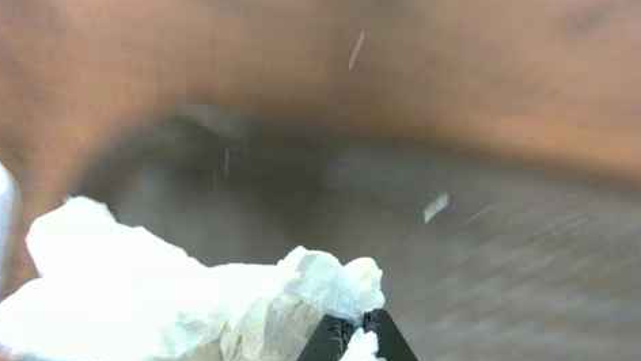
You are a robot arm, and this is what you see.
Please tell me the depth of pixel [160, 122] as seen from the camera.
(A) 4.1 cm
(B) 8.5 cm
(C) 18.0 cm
C
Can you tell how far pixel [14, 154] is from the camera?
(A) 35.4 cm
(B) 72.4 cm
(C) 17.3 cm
C
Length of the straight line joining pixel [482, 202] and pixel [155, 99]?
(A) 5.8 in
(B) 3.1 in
A
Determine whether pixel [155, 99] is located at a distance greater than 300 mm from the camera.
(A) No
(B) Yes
A
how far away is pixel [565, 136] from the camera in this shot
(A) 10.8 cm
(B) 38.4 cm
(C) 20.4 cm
C
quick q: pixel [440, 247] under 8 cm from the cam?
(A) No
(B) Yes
A
